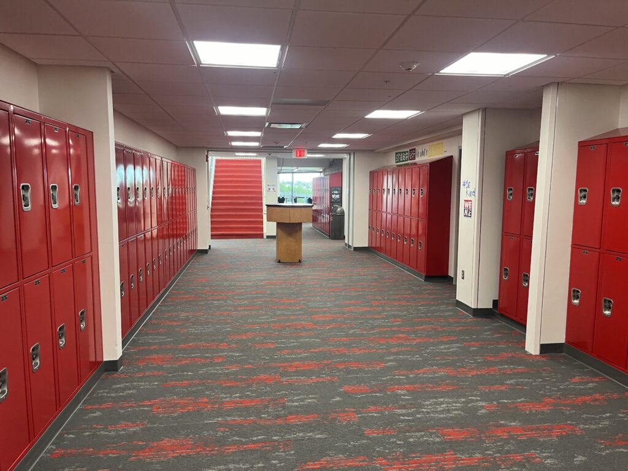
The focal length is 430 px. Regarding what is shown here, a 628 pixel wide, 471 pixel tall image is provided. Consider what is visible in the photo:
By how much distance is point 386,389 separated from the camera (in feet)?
12.0

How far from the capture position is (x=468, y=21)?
2.66 meters

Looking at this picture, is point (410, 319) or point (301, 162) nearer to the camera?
point (410, 319)

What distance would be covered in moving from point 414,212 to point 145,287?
5.32m

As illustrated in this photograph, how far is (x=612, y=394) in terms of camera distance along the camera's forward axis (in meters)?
3.59

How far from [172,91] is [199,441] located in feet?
11.3

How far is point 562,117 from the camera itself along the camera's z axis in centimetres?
426

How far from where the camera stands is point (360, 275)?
28.5ft

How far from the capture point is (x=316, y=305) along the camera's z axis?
6.42 metres

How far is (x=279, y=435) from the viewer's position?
2.95m

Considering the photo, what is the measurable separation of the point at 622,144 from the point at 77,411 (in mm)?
5050

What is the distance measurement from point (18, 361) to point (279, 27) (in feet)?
8.40

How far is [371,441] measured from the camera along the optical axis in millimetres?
2879

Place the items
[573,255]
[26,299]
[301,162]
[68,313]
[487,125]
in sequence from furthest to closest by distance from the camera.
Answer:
[301,162] → [487,125] → [573,255] → [68,313] → [26,299]

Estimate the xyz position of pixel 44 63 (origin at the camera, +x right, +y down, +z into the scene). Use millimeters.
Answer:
(-2249, -1435, 3586)

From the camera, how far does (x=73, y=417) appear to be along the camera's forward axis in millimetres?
3170

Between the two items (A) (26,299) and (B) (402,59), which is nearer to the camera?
(A) (26,299)

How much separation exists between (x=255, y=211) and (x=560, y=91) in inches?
503

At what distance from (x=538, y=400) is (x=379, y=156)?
9.08m

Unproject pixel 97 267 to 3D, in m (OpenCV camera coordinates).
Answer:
(-1.93, 0.29, 3.84)

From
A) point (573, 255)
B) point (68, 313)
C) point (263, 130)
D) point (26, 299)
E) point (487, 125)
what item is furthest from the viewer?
point (263, 130)

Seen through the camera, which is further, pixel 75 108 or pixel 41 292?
pixel 75 108

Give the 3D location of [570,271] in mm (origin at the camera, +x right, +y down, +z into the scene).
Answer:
(2650, 378, 4449)
